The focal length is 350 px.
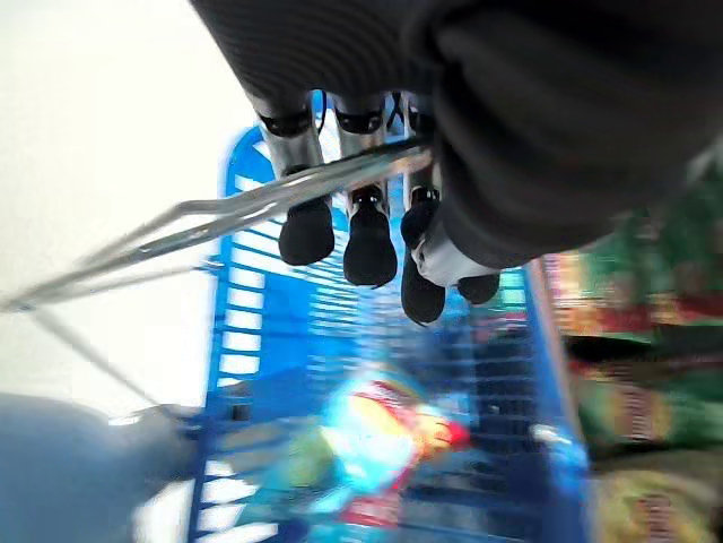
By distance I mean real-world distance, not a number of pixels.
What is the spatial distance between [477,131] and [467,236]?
2.3 cm

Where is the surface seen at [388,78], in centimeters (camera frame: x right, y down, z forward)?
(0.4, -4.0, 6.7)

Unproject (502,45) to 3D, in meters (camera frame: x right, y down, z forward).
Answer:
(0.017, -0.032, 0.046)

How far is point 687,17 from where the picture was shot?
0.038 m

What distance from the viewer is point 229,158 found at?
334mm

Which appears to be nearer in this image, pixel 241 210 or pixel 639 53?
pixel 639 53

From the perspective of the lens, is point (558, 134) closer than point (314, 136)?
Yes

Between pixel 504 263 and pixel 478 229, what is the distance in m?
0.014

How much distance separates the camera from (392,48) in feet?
0.197

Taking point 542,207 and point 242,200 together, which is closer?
point 542,207

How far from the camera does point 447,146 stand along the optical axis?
65 mm

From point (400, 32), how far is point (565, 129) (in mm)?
30

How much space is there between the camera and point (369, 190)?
133 millimetres

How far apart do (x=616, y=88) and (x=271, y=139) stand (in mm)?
89

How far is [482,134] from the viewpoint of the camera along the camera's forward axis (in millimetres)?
55

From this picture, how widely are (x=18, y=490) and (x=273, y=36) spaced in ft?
0.648

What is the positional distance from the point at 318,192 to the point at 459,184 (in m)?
0.050

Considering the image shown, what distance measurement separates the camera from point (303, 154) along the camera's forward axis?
4.37 inches

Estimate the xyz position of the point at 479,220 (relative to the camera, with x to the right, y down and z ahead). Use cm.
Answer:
(2.1, -1.3, 6.7)

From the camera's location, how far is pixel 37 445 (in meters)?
0.159

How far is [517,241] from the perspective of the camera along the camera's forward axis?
0.067 m
